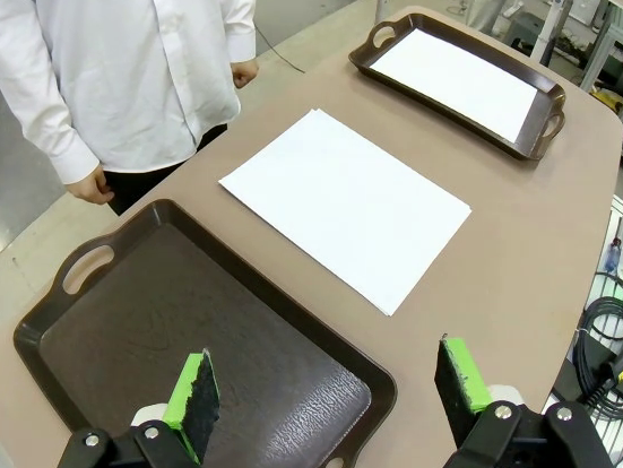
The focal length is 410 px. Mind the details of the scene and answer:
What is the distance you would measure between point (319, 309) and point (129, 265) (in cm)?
24.7

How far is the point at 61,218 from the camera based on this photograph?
4.795ft

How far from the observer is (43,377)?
392mm

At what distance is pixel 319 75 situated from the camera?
2.321 feet

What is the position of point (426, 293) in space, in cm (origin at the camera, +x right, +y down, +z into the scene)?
(14.5, 7.5, 49.7)

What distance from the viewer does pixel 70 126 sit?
554 mm

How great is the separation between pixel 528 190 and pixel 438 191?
16.7 centimetres

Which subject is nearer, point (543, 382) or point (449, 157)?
point (543, 382)

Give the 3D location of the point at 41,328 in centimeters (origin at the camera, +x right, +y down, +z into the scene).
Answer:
(-33.9, 12.1, 42.7)

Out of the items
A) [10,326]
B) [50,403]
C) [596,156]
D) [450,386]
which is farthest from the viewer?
[596,156]

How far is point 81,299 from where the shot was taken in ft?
1.499

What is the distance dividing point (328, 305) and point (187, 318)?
6.61 inches

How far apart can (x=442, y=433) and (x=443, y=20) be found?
88.5 cm

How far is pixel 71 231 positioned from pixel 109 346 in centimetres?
124.2

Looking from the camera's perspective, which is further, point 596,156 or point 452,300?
point 596,156

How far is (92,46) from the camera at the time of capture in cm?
48.0

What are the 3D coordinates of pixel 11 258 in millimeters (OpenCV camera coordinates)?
(-1220, 105, 1352)

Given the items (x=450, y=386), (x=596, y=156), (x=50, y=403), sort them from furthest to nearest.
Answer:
(x=596, y=156)
(x=50, y=403)
(x=450, y=386)

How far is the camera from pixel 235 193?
0.557 meters

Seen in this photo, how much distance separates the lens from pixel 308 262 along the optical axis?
51.0 cm

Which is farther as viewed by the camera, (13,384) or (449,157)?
(449,157)

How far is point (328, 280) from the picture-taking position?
0.498m

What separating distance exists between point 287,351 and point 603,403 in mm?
561
